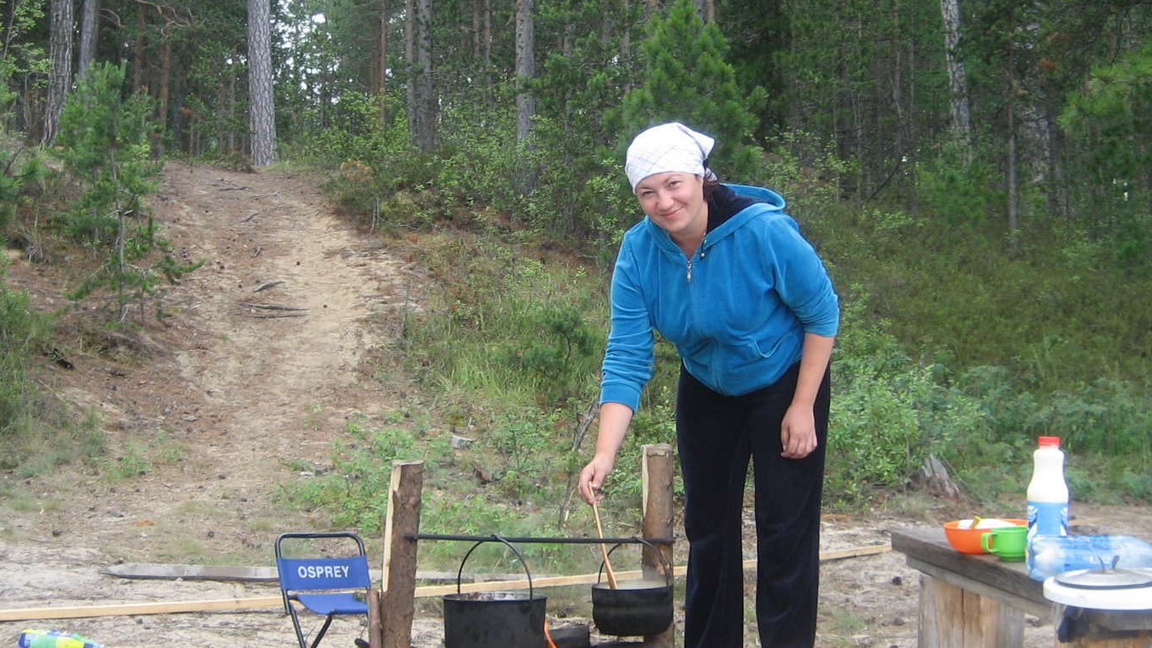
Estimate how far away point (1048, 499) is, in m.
3.156
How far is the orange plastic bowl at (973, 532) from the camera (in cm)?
355.9
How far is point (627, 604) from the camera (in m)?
3.678
